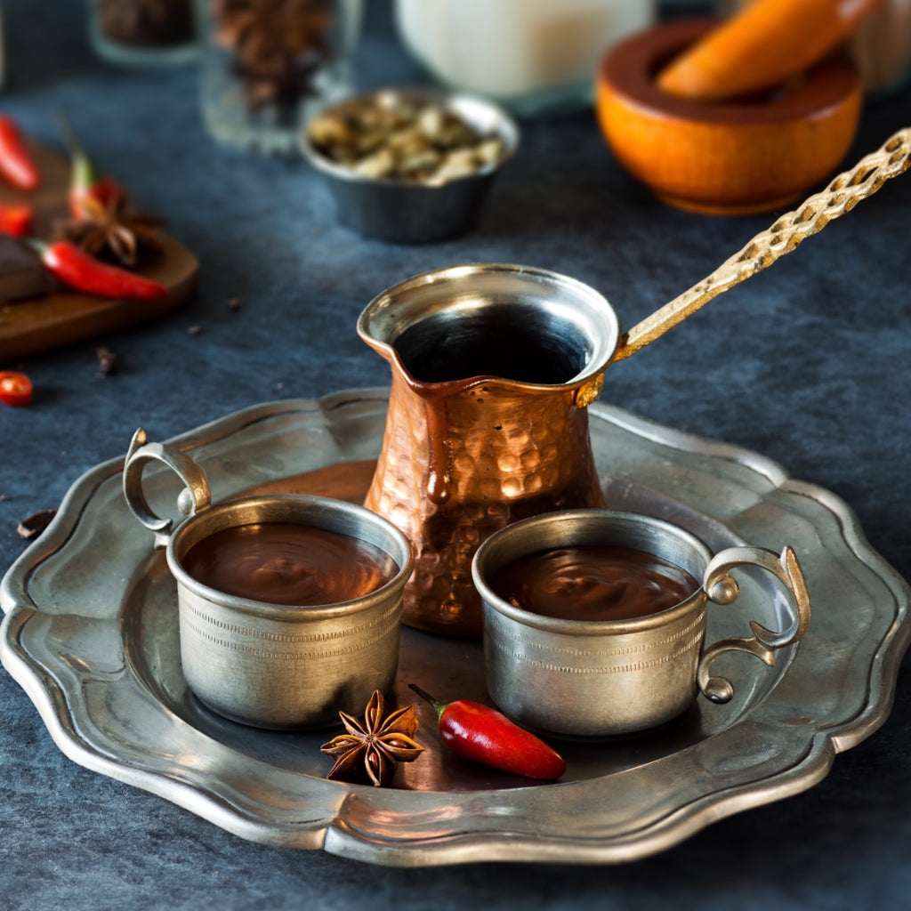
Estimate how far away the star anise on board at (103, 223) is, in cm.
122.5
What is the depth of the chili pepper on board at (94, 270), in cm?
119.7
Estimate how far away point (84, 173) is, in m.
1.33
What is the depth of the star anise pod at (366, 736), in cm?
89.1
